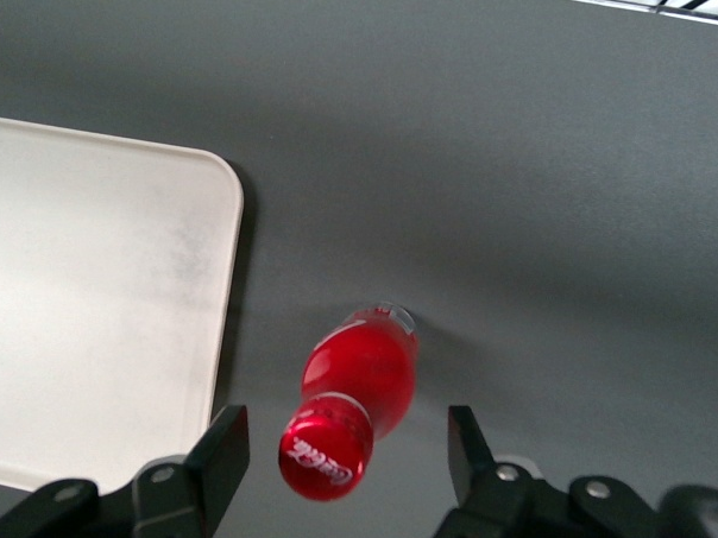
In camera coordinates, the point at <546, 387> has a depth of 30.8 centimeters.
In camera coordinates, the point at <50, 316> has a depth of 34.8 centimeters.
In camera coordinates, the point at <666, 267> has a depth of 29.6 centimeters.
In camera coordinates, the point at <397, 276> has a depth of 31.7 centimeters.
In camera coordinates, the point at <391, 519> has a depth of 32.5 centimeters.
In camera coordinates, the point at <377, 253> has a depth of 31.8 centimeters.
